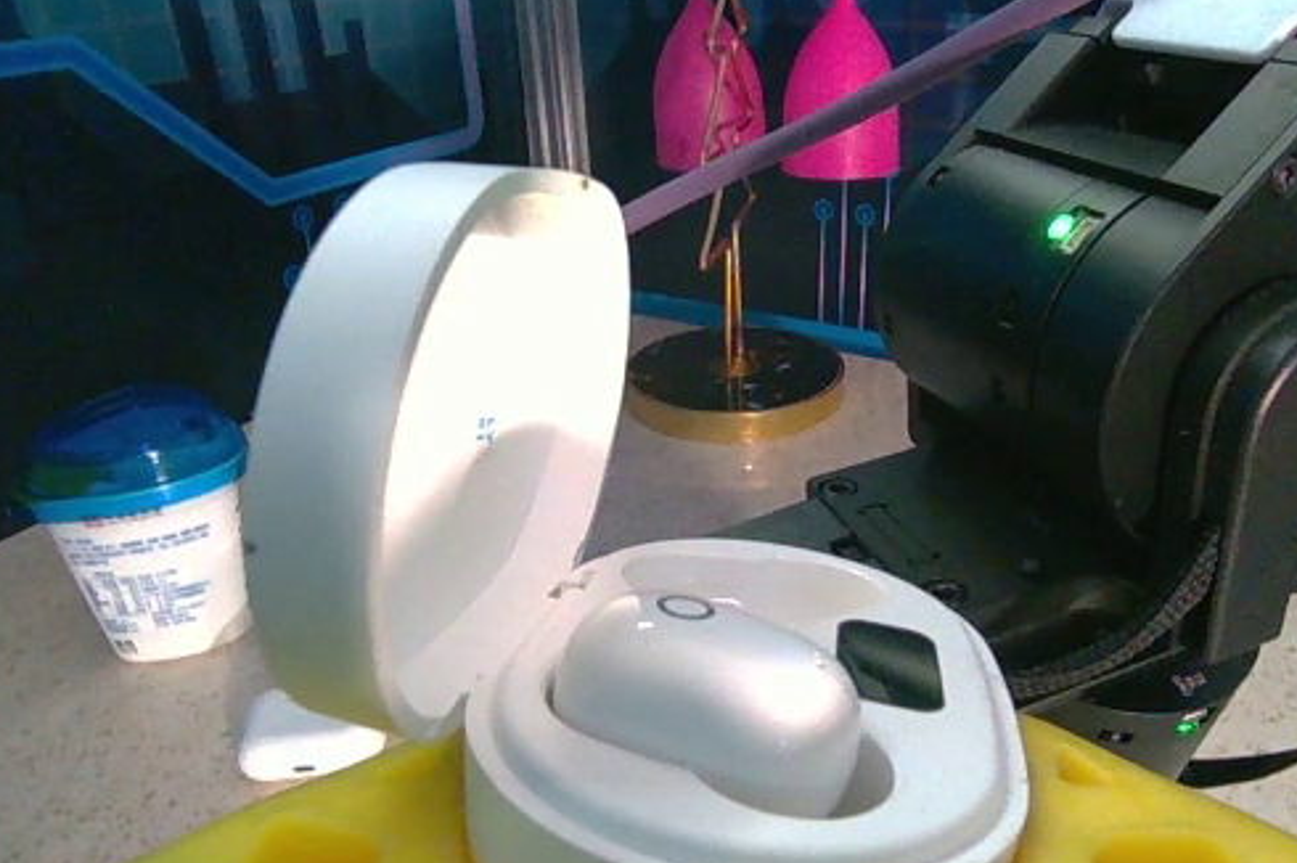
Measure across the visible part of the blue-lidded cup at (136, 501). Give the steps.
Actual size ≈ 12.9 cm
Edge pixels: (136, 387), (136, 660)
Apparent size = 660 − 387 = 273 px
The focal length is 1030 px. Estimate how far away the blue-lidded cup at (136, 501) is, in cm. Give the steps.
Distance from the camera = focal length × actual size ÷ apparent size = 1030 × 12.9 ÷ 273 = 48.7 cm
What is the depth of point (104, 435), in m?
0.469
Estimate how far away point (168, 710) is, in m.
0.456
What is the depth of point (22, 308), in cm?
58.0
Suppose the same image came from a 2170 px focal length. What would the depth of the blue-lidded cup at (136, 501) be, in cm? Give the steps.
Distance from the camera = focal length × actual size ÷ apparent size = 2170 × 12.9 ÷ 273 = 102.5 cm
